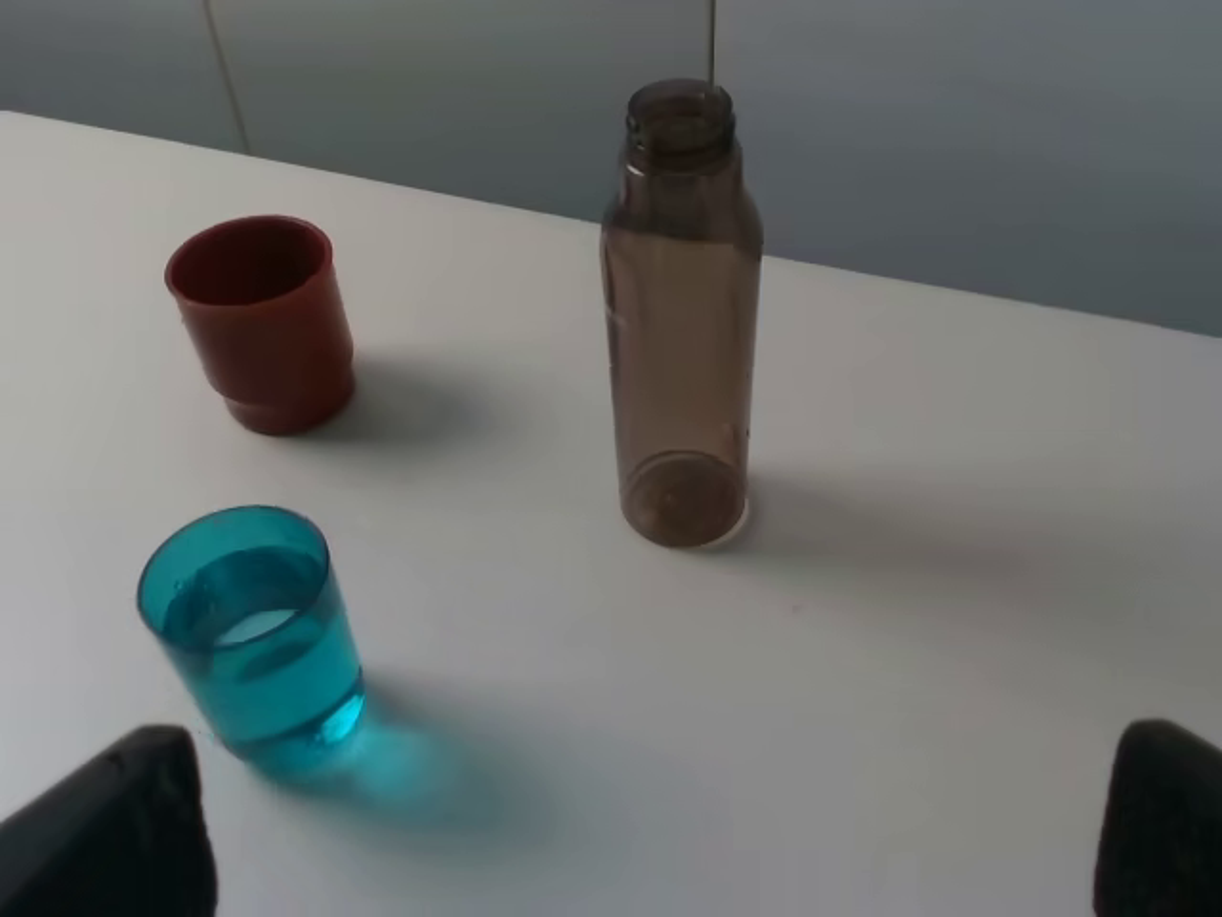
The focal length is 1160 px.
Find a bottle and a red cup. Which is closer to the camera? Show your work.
Bottle: at (682, 325), depth ≈ 46.0 cm
Red cup: at (264, 321), depth ≈ 56.8 cm
Depths: 46.0 < 56.8
Closer to the camera: bottle
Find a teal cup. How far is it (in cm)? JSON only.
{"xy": [254, 640], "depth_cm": 41.3}
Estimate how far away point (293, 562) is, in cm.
46.5
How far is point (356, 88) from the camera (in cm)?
93.5
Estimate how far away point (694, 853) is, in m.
0.45
